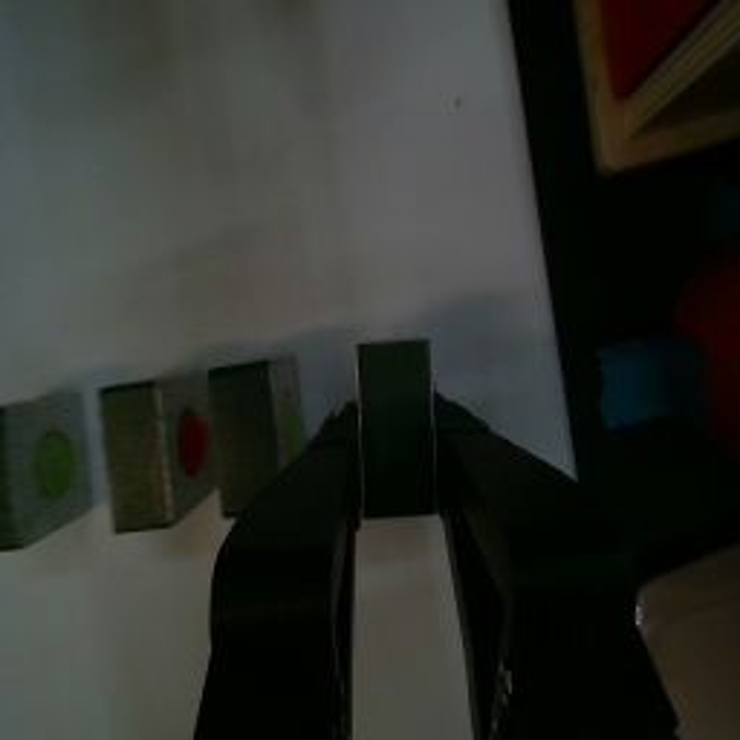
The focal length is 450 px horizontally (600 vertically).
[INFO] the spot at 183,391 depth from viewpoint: 17 centimetres
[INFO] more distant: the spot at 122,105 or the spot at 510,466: the spot at 122,105
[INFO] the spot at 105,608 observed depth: 18 centimetres
